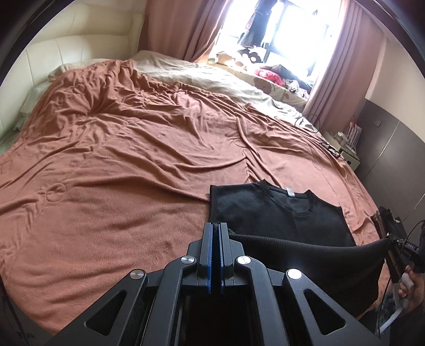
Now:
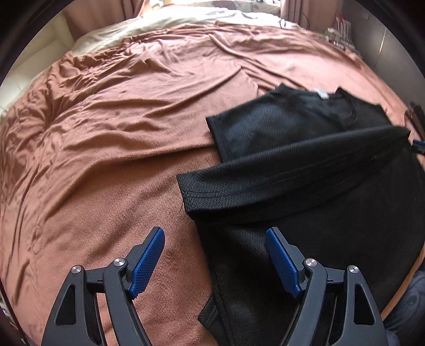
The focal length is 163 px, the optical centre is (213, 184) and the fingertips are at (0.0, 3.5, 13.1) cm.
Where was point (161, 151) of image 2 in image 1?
[180, 192]
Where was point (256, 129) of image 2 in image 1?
[235, 202]
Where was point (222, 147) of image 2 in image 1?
[213, 205]
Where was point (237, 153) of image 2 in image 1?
[219, 211]
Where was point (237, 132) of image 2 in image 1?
[224, 200]
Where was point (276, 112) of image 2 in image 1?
[250, 197]
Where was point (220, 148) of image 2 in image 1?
[212, 205]
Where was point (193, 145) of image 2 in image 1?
[198, 197]
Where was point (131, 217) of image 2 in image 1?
[150, 217]
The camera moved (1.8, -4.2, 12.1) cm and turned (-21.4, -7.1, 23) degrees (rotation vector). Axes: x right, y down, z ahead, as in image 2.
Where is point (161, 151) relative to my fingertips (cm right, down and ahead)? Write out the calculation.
Same point in image 1: (180, 192)
Lens distortion: small
Without the rotation = (180, 192) rotated by (21.4, 7.1, -23) degrees = (193, 140)
Parallax in x = 193 - 161 = 32 px
Pixels from centre = 193 - 213 = -20 px
Depth = (focal length * move right - pixels from centre * move ahead) / parallax = (163 * 1.8 - (-20) * 12.1) / 32 = (293.4 - (-242)) / 32 = 535.4 / 32 = 16.7 cm
Right of the camera ~ -5.5 cm
Down from the camera ~ -3.5 cm
Offset = (right, down, depth) - fingertips = (-5.5, -3.5, 16.7) - (0.0, 3.5, 13.1) = (-5.5, -7.0, 3.6) cm
Between the fingers? no
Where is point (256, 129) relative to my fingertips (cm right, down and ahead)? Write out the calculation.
Same point in image 1: (235, 202)
Lens distortion: small
Without the rotation = (235, 202) rotated by (21.4, 7.1, -23) degrees = (250, 126)
Parallax in x = 250 - 256 = -6 px, too small to triangulate
Depth by eye ~ 16.3 cm
Right of the camera ~ 4.7 cm
Down from the camera ~ -5.9 cm
Offset = (right, down, depth) - fingertips = (4.7, -5.9, 16.3) - (0.0, 3.5, 13.1) = (4.7, -9.4, 3.2) cm
Between the fingers? no
